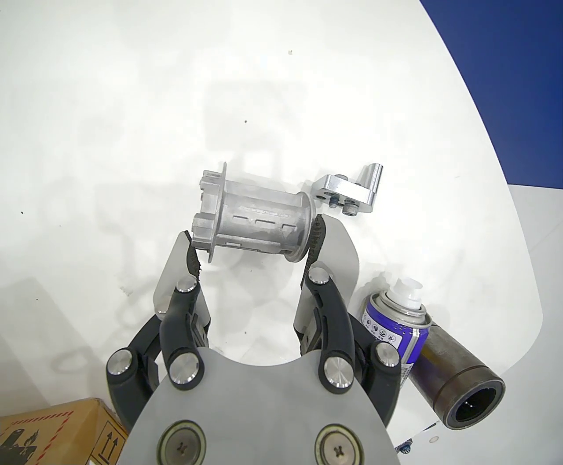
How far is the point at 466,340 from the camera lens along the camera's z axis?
200mm

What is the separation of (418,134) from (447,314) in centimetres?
16.7

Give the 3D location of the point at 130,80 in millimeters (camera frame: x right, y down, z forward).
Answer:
(-87, -95, 129)

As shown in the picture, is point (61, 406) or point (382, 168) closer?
point (382, 168)

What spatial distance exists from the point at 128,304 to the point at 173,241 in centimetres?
6.4

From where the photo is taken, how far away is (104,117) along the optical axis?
0.438 feet

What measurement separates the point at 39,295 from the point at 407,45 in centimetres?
33.2

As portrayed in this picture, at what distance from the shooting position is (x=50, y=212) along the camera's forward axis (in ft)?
0.48

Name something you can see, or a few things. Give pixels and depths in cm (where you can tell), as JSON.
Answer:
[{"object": "metal spool", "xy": [258, 215]}, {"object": "can", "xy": [396, 325], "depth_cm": 14.1}]

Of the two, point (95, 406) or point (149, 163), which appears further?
point (95, 406)

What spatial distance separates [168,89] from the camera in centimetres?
13.2

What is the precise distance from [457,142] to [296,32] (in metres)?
0.14

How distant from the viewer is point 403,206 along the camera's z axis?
16.1cm

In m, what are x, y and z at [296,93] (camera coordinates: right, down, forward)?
(0.019, -0.091, 0.137)

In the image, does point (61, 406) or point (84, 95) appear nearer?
point (84, 95)

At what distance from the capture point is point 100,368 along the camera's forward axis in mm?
180

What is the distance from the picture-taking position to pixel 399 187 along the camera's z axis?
6.19 inches

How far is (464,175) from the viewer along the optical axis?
15.8 cm
